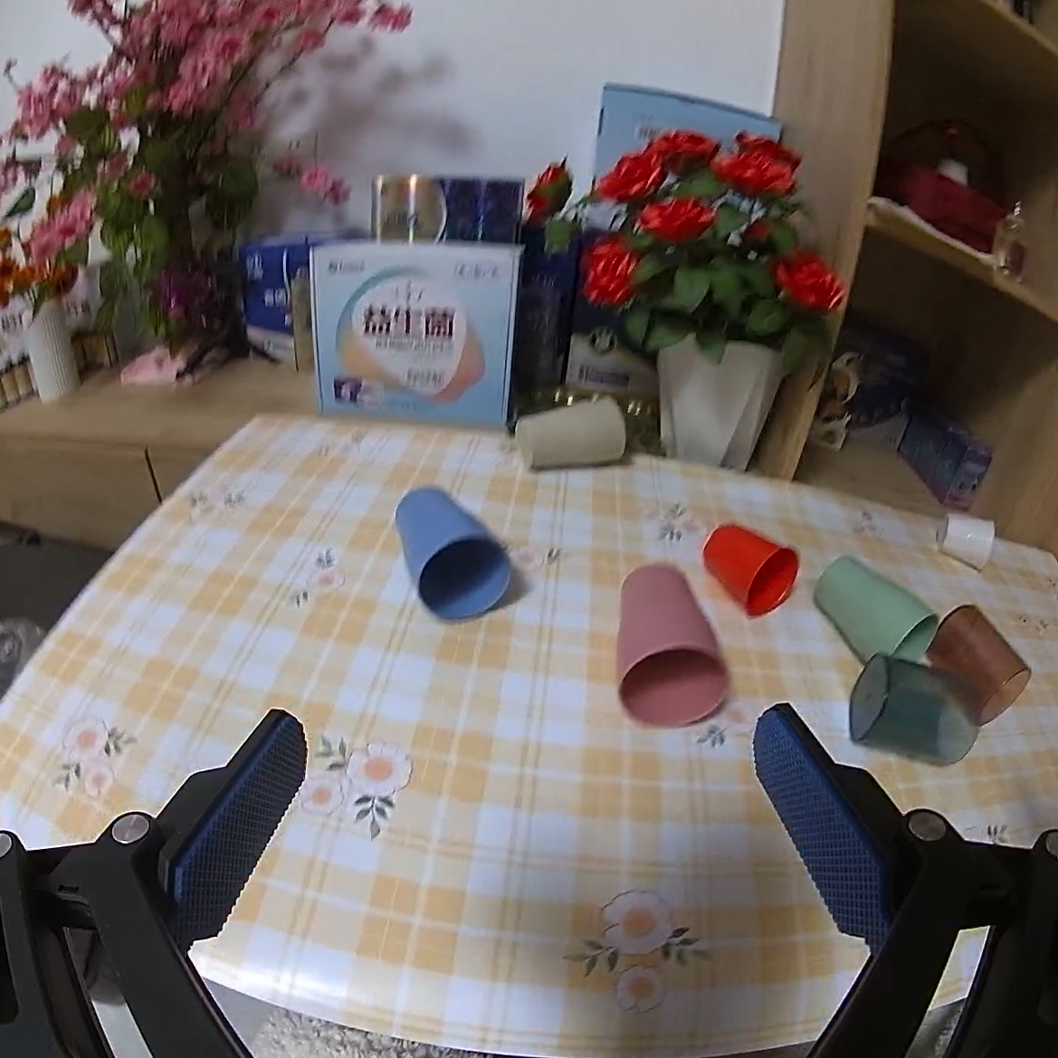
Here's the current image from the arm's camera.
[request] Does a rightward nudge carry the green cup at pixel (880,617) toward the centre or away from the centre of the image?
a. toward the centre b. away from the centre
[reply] b
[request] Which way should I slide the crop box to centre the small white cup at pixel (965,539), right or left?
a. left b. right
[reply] b
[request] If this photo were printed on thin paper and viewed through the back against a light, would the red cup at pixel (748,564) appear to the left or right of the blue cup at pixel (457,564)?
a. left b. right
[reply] a
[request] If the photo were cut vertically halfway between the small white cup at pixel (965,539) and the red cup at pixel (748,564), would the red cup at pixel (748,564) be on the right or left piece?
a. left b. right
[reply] a
